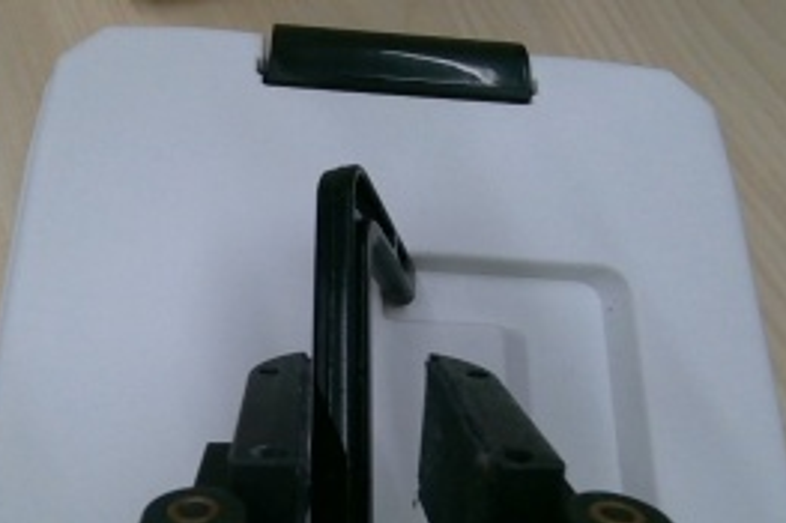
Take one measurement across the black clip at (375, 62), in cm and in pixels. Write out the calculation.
Real span ≈ 6.7 cm
Edges: (265, 54), (530, 74)
Apparent span = √((530 − 265)² + (74 − 54)²) = 266 px
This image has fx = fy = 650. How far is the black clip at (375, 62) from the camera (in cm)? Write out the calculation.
Depth = focal length × real span ÷ apparent span = 650 × 6.7 ÷ 266 = 16.4 cm
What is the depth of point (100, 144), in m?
0.150
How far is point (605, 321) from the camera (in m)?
0.153
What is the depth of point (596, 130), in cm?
16.2
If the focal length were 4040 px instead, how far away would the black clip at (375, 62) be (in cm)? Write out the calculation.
Depth = focal length × real span ÷ apparent span = 4040 × 6.7 ÷ 266 = 101.8 cm
